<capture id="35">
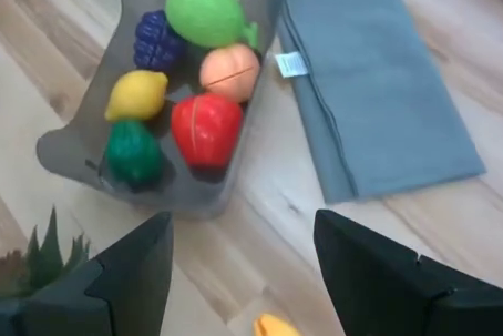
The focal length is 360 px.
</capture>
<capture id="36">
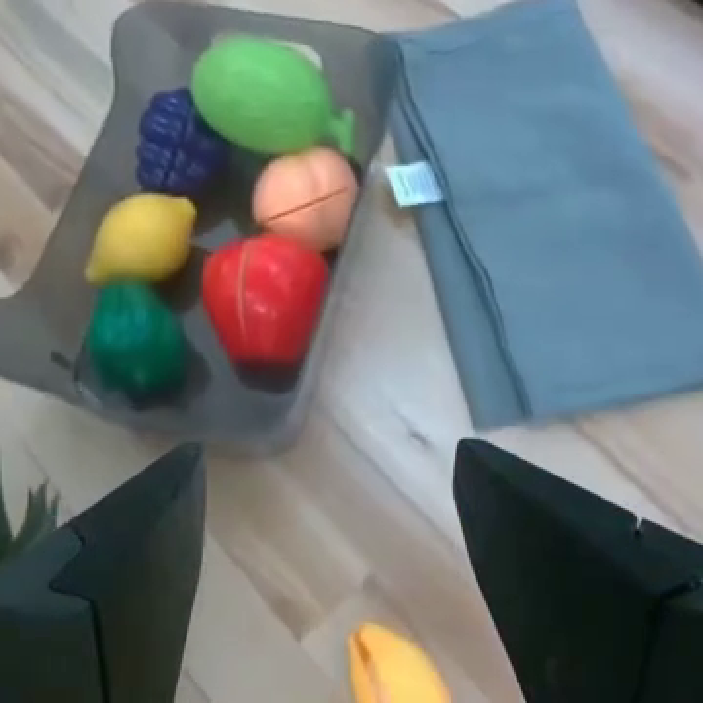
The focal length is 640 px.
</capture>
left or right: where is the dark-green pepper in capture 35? Left
